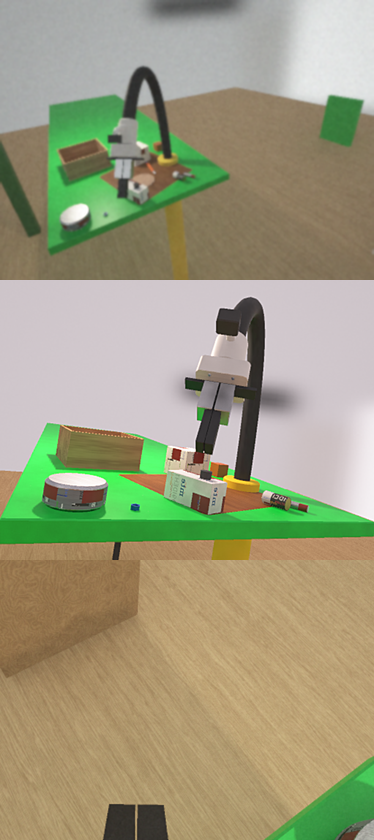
In camera coordinates, the spot at (x=55, y=780) has a depth of 1.1 meters.
For the spot at (x=338, y=645) versus the spot at (x=302, y=817), closer to the camera is the spot at (x=302, y=817).
From the viewpoint of this photo, the spot at (x=338, y=692) is 1.5 meters away.
From the lens, the spot at (x=192, y=729) is about 1.3 meters away.
From the viewpoint of this photo, the spot at (x=178, y=574) is 1.6 meters away.
By my estimate, the spot at (x=199, y=665) is 1.4 meters from the camera.
